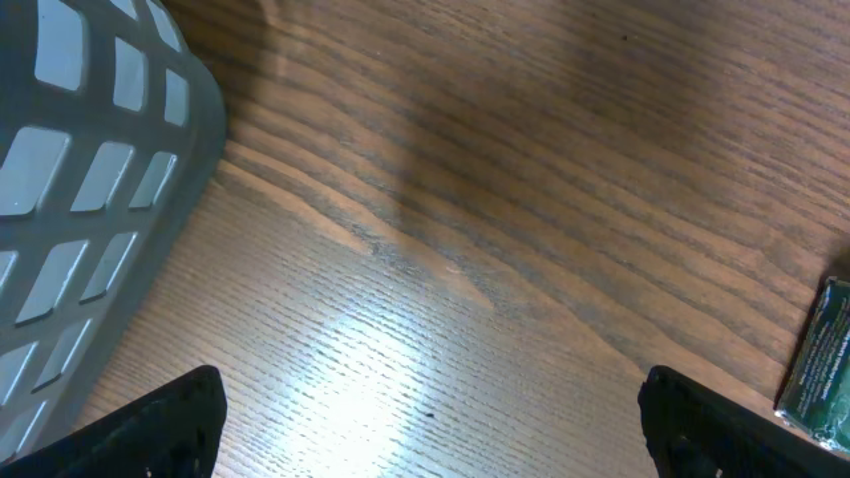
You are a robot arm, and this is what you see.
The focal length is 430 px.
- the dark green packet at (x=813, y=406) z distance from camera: 172 mm
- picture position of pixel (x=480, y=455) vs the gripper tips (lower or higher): lower
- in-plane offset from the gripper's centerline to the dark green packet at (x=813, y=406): right 155 mm, down 64 mm
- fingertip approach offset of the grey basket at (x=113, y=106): 52 mm
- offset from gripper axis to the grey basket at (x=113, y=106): left 88 mm, up 53 mm
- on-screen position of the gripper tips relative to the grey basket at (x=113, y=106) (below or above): below
